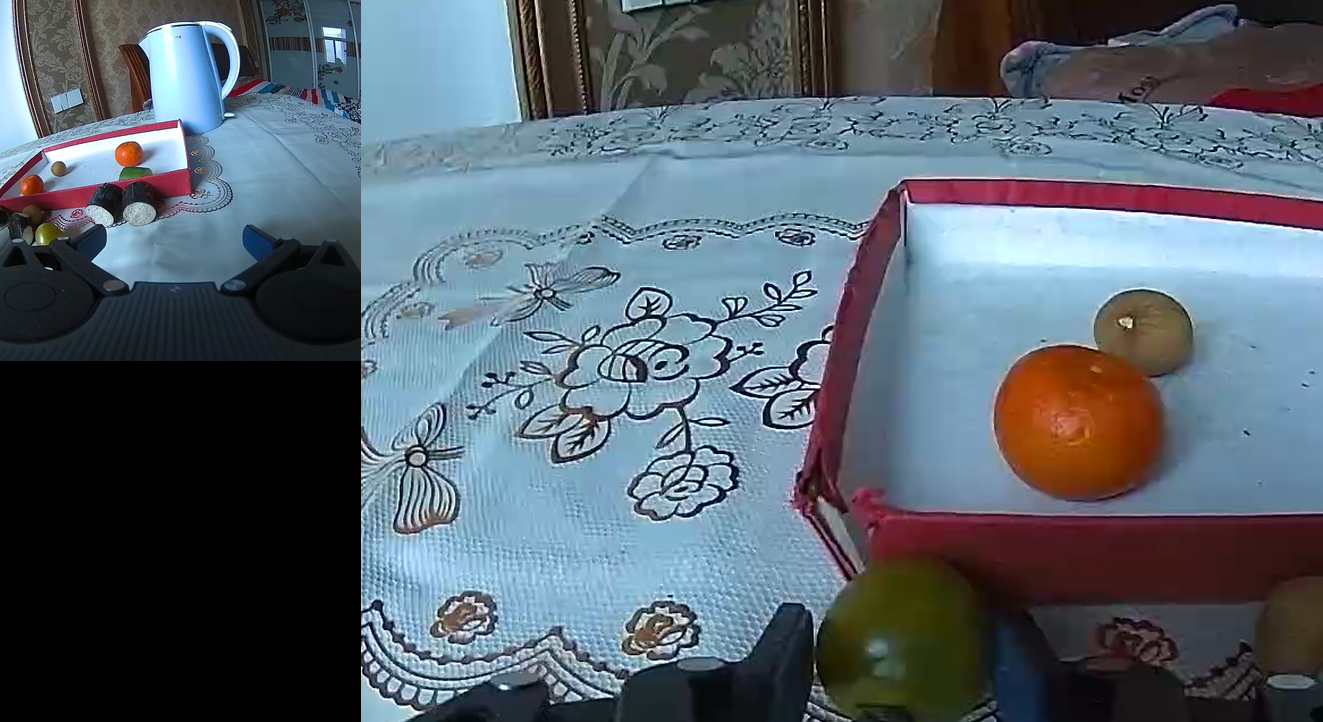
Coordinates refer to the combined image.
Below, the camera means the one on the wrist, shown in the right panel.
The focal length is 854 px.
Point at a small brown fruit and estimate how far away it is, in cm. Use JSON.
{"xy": [1143, 333], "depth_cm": 25.9}
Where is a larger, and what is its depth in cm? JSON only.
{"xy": [1078, 421], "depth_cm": 20.3}
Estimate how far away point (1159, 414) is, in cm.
21.4
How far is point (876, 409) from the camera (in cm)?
24.3
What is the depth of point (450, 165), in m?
0.506
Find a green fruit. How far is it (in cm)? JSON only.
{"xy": [900, 643], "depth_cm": 14.2}
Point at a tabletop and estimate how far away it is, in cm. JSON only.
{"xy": [401, 370], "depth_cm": 28.3}
